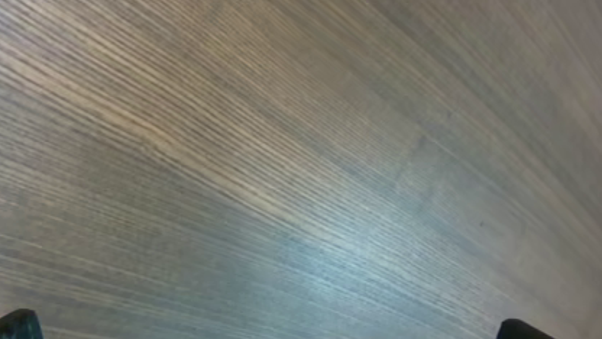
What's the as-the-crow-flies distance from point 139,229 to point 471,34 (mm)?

They're about 253 mm apart.

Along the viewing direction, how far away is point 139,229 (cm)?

It's about 23 cm away.

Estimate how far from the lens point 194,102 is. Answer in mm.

Approximately 232 mm.

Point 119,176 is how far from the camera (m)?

Approximately 0.22 m.

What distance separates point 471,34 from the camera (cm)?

It's roughly 33 cm from the lens.

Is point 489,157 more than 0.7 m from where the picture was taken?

no

